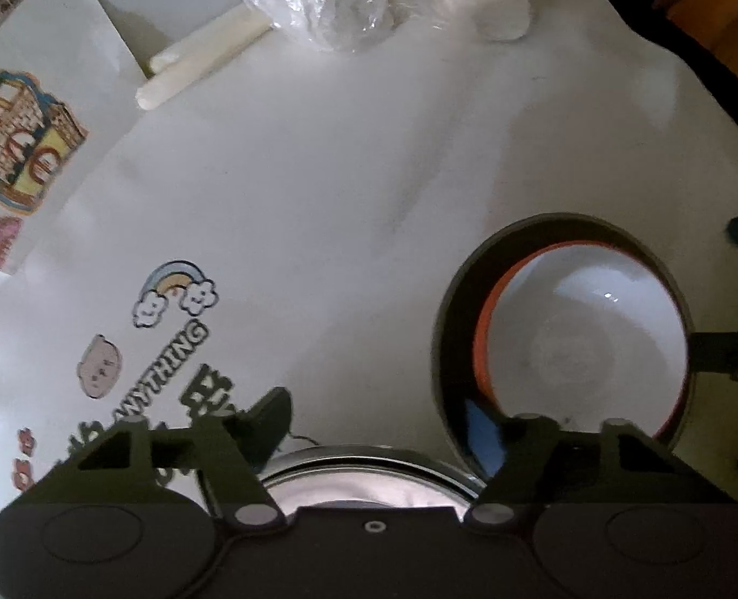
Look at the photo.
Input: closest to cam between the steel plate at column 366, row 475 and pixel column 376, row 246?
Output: The steel plate at column 366, row 475.
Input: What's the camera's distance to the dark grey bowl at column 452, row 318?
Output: Approximately 155 millimeters.
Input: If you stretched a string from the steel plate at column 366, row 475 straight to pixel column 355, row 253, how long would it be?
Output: Approximately 116 millimeters.
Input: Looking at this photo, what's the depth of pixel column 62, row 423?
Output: Approximately 207 millimeters.
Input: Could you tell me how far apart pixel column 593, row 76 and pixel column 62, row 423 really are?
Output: Approximately 458 millimeters.
